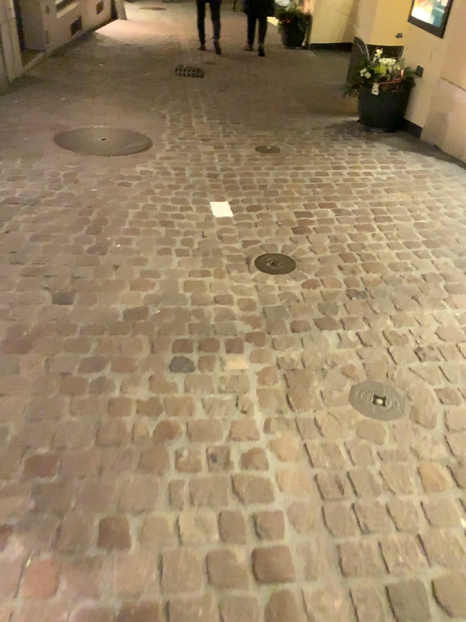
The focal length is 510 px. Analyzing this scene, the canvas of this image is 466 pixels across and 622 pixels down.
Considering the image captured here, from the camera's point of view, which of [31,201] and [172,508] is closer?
[172,508]

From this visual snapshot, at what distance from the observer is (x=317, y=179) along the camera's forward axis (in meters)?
3.47

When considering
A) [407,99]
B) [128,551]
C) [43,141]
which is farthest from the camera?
[407,99]

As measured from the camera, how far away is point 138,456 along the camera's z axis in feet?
4.91

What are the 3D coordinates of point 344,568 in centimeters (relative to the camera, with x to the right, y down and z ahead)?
(28, 65, 126)

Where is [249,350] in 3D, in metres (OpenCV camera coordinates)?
(0.07, 0.17, 1.95)

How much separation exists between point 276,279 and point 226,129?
2.54 meters

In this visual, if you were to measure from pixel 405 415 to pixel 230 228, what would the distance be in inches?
57.9

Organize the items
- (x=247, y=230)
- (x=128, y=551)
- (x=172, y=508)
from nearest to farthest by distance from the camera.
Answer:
(x=128, y=551) → (x=172, y=508) → (x=247, y=230)

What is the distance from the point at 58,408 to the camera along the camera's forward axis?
163 cm

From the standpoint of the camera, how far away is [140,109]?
4.78m

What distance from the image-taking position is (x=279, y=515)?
4.48 ft

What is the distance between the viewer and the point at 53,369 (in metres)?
1.78

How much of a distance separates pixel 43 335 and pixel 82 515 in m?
0.81

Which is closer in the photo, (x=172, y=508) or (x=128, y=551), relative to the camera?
(x=128, y=551)

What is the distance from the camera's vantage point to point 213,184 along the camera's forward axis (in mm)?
3324

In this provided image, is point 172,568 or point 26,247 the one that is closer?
point 172,568

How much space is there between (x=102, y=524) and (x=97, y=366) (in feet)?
2.04

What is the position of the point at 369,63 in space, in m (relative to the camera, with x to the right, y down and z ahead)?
(1.18, -2.08, 4.44)

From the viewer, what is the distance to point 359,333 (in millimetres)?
2062

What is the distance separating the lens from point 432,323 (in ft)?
7.00

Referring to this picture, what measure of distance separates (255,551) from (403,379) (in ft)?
2.85

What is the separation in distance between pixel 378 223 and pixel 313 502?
1922 millimetres
